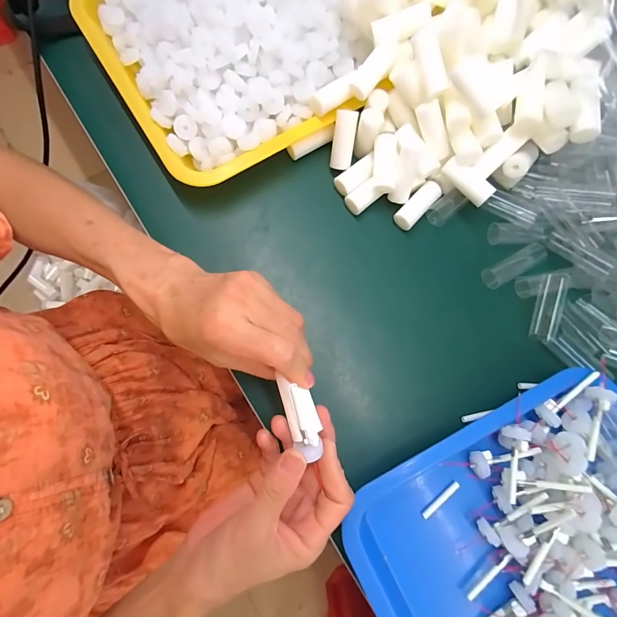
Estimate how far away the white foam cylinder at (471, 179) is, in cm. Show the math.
Endpoints: (448, 160), (487, 199)
Actual span ≈ 5.2 cm
Span in the image = √((487 - 448)² + (199 - 160)²) = 55 px
Focal length ≈ 350 px
Depth = focal length · actual span / span in the image = 350 · 5.2 / 55 = 33.1 cm
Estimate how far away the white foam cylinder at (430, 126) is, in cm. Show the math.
Endpoints: (425, 102), (440, 161)
Actual span ≈ 5.6 cm
Span in the image = √((440 - 425)² + (161 - 102)²) = 61 px
Depth = focal length · actual span / span in the image = 350 · 5.6 / 61 = 32.1 cm
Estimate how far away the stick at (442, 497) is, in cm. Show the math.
Endpoints: (422, 517), (458, 483)
Actual span ≈ 4.2 cm
Span in the image = √((458 - 422)² + (517 - 483)²) = 50 px
Depth = focal length · actual span / span in the image = 350 · 4.2 / 50 = 29.4 cm
